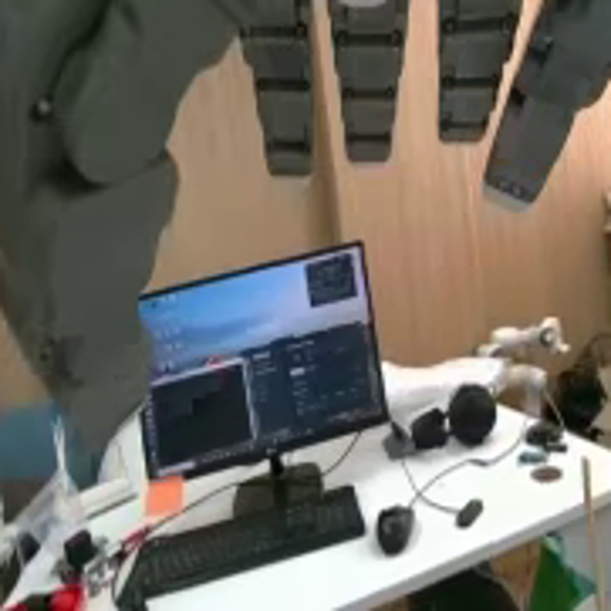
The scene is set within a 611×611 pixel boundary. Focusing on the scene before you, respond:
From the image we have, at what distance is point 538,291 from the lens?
293.0cm

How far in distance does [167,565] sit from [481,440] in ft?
2.280

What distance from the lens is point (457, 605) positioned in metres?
1.032

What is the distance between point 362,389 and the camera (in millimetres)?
1041

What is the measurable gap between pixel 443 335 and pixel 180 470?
206.0cm

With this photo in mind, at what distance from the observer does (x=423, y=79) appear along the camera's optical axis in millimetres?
2727

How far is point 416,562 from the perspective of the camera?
2.377 feet

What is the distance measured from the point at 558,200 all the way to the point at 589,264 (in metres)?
0.406

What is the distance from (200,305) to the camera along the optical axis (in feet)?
3.461

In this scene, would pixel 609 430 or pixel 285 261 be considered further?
pixel 609 430

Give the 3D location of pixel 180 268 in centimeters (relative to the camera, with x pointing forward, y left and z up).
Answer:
(263.8, 69.4, 15.5)

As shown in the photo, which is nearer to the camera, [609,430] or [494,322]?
[609,430]

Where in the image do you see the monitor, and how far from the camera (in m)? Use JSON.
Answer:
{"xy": [264, 366], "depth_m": 1.044}

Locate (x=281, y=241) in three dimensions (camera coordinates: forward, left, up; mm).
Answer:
(2745, 136, 283)

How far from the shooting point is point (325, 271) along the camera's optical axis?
1063 millimetres

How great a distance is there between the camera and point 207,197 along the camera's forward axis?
266.6 cm

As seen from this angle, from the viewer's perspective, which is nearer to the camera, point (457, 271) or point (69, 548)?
point (69, 548)

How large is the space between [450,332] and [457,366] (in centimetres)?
162.0
